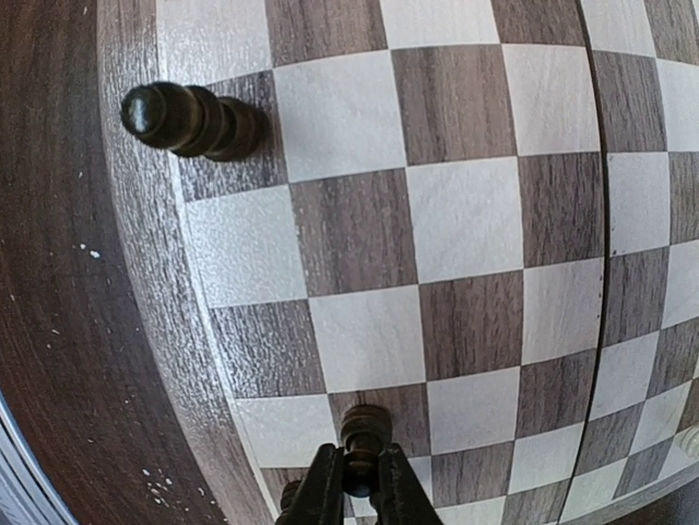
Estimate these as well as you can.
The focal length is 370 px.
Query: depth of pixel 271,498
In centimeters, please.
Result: Its depth is about 11.8 centimeters.
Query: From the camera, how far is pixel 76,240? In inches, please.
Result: 4.8 inches from the camera.
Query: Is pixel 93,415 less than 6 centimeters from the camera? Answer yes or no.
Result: No.
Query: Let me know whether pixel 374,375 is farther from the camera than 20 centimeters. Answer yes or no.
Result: No.
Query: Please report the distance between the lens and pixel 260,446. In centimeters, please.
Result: It's roughly 11.1 centimeters from the lens.
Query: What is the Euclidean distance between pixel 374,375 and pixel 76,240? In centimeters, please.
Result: It comes to 12.7 centimeters.
